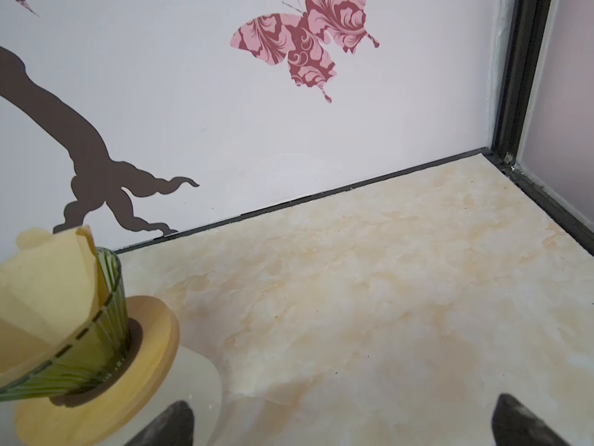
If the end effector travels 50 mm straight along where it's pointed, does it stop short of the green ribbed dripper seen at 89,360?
Yes.
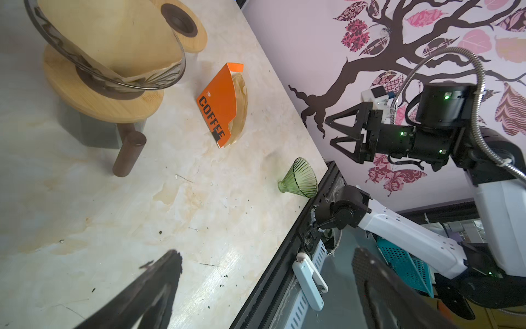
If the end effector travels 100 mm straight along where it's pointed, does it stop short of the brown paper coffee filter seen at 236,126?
Yes.
